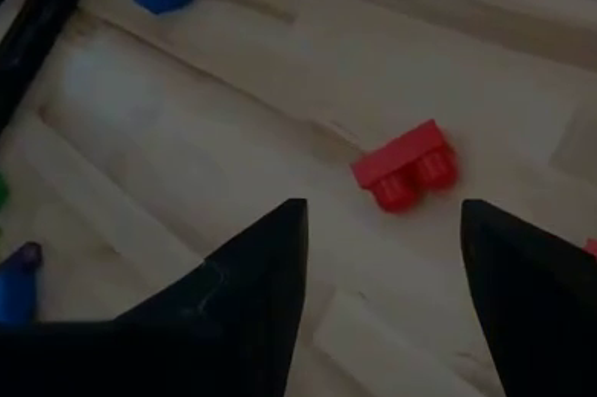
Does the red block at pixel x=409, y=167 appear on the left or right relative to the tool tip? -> right
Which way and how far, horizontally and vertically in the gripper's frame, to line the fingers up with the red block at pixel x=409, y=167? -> right: 3.3 cm / down: 7.8 cm
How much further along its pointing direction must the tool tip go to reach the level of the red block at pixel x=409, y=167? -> 19.9 cm
